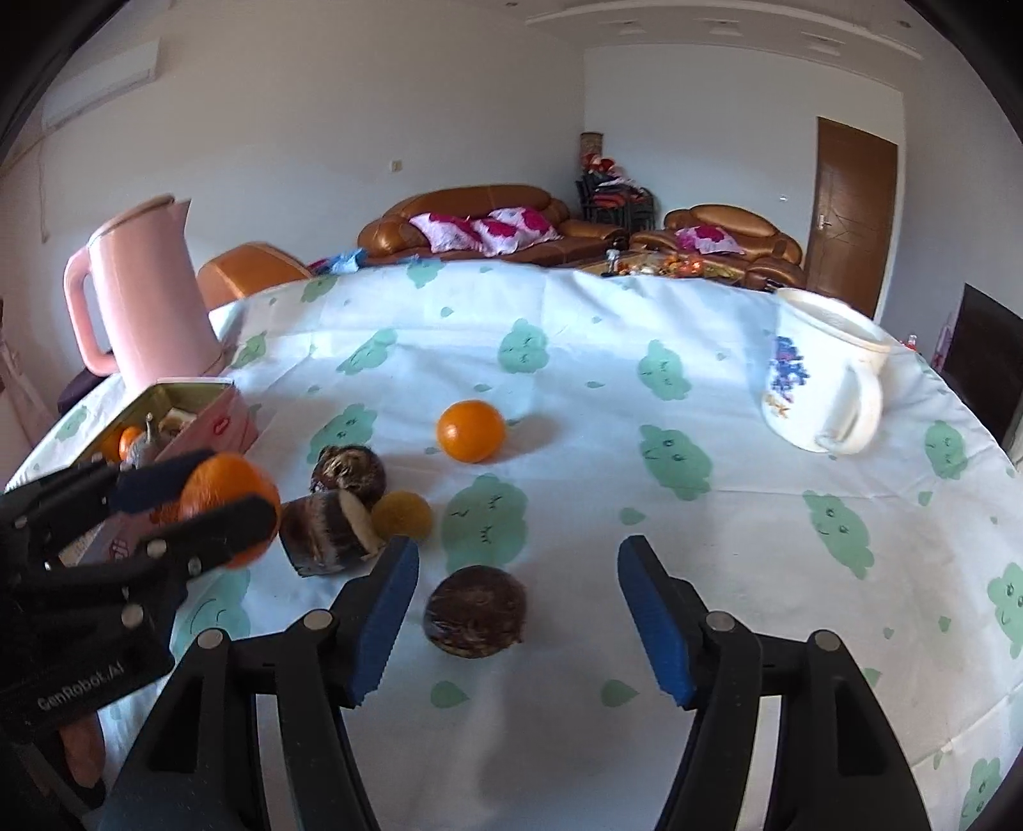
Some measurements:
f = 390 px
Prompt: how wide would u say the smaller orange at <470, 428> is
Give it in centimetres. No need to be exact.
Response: About 4 cm

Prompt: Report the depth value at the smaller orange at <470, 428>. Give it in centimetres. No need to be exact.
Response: About 22 cm

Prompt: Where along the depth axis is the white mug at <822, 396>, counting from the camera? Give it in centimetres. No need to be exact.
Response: About 20 cm

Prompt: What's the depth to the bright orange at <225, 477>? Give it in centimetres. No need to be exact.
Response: About 12 cm

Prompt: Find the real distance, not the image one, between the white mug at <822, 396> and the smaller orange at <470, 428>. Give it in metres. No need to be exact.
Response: About 0.23 m

